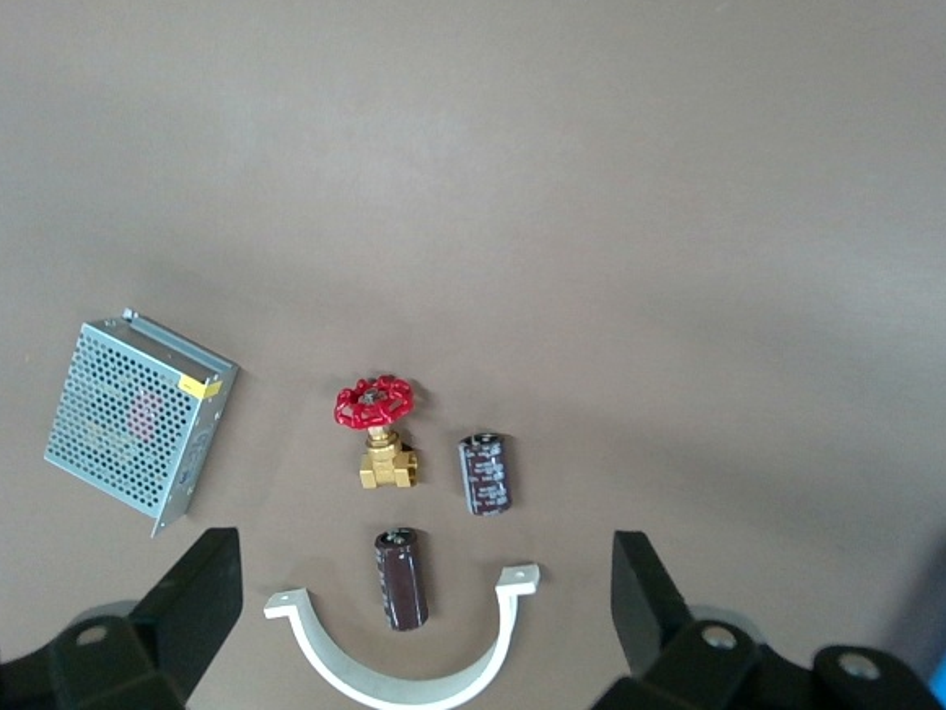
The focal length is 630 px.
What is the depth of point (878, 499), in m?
0.38
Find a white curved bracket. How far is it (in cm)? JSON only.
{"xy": [315, 640], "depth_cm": 45.2}
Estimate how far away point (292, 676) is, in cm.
48.0
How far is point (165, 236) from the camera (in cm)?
44.7
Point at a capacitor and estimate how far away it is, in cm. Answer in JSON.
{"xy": [393, 546], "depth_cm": 42.4}
